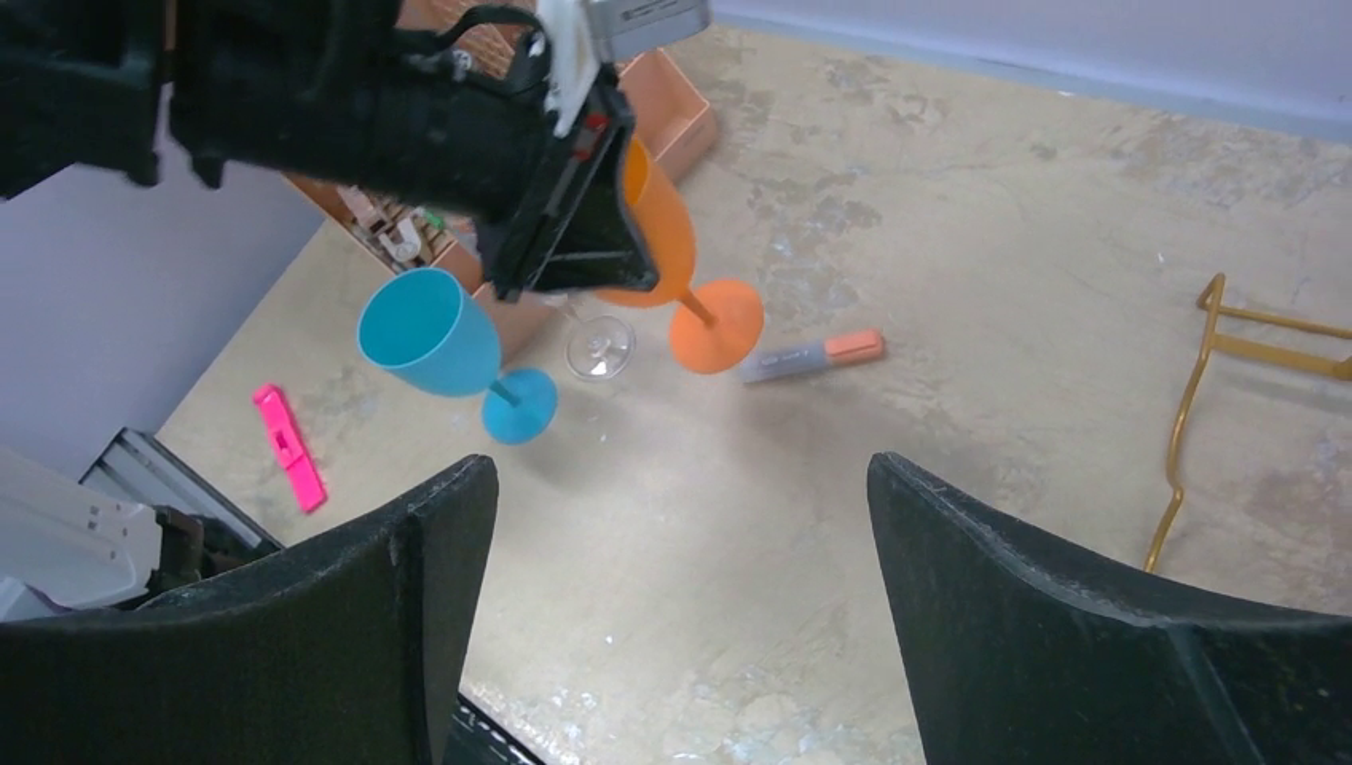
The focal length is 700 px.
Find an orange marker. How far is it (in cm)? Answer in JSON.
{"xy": [847, 349], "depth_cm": 55.3}
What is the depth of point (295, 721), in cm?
7.3
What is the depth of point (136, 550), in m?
0.49
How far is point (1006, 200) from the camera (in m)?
0.59
